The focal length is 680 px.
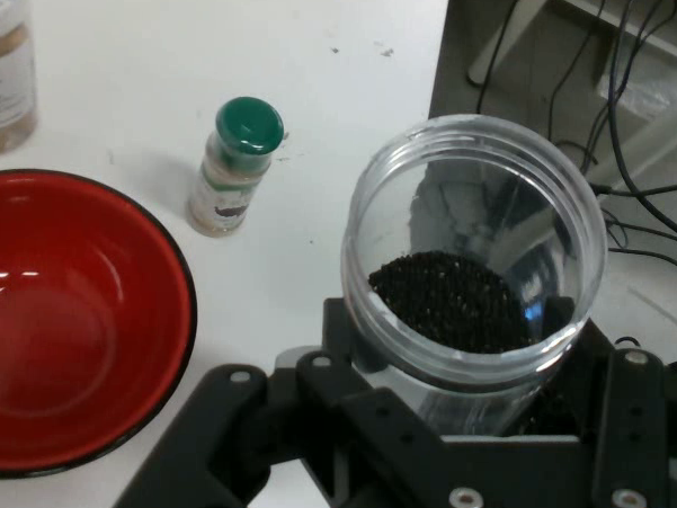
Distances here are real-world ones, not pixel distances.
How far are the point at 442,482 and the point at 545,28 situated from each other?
1.51 meters

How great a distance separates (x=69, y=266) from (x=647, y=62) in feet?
4.48

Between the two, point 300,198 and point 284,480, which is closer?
point 284,480

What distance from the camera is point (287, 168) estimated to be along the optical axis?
48.0 centimetres

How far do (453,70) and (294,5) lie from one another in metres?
0.84

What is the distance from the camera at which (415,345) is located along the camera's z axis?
0.16 metres

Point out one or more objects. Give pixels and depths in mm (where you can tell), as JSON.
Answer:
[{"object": "empty red bowl", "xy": [59, 322], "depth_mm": 381}, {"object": "jar", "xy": [475, 255]}]

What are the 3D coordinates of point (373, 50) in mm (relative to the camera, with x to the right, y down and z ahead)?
(28, -166, 555)

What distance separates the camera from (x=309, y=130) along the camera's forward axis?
0.50m

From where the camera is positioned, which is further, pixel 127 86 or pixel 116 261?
pixel 127 86

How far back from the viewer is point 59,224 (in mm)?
373

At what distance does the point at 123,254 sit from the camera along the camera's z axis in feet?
1.24

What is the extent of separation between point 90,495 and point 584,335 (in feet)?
0.94

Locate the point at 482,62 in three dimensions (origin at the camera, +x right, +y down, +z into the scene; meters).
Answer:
(0.272, -0.362, 1.290)

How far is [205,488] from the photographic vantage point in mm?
104

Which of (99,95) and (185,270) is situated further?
(99,95)

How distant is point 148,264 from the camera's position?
1.219ft

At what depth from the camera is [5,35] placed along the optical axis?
335mm
